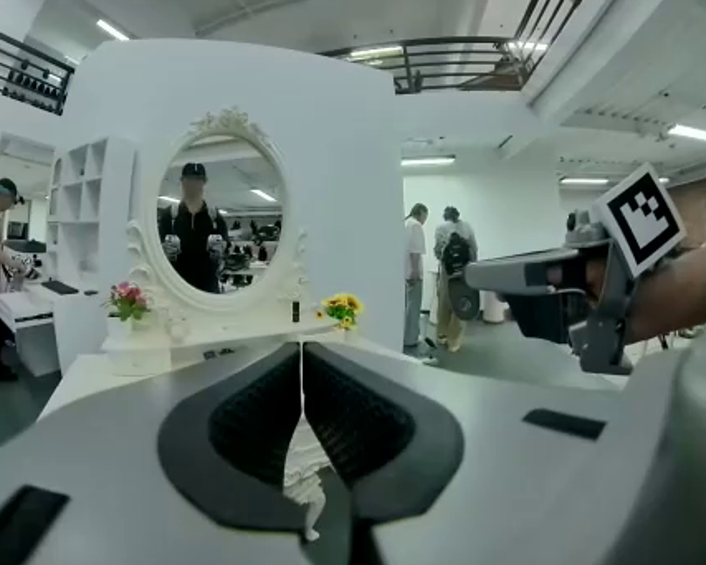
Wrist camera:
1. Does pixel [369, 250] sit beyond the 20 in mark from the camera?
Yes.
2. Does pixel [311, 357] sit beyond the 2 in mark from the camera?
Yes.
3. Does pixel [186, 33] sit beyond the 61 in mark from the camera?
Yes.
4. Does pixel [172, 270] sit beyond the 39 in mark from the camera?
No.
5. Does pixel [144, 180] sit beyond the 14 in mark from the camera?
Yes.
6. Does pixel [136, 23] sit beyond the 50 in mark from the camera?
Yes.
